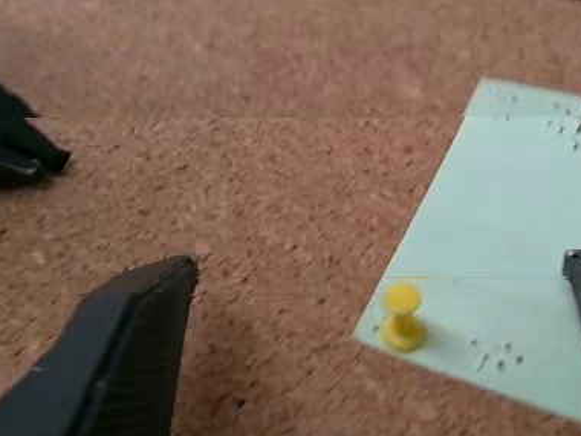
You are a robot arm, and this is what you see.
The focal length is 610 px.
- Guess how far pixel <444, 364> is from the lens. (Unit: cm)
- 10.1 centimetres
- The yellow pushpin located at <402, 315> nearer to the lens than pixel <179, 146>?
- Yep
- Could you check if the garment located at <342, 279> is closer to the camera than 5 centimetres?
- Not found
